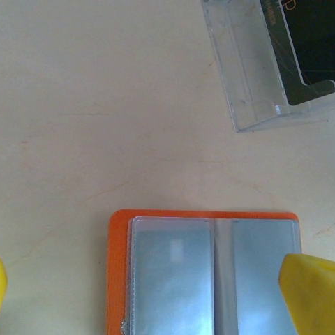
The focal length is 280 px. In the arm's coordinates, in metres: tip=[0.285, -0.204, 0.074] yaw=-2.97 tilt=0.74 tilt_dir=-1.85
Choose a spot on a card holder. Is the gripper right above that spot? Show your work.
Card holder: pixel (206, 273)
Going straight down, the gripper lands at: (104, 254)
Offset right in the picture ≈ 0.051 m
Offset up in the picture ≈ -0.011 m
Picture right, in the arm's axes = (cos(yaw), sin(yaw)) = (cos(-2.97), sin(-2.97)) = (-0.985, -0.171)
Picture up, in the arm's axes = (-sin(yaw), cos(yaw)) = (0.171, -0.985)
Move = offset right * picture right + offset up * picture up = 0.051 * (-0.985, -0.171) + (-0.011) * (0.171, -0.985) = (-0.052, 0.002) m
New position = tip + move = (0.285, -0.204) + (-0.052, 0.002) = (0.233, -0.202) m
Distance to move = sqrt((-0.052)^2 + 0.002^2) = 0.052 m
Lined up (within 0.02 m)? 0.052 >= 0.02, so no
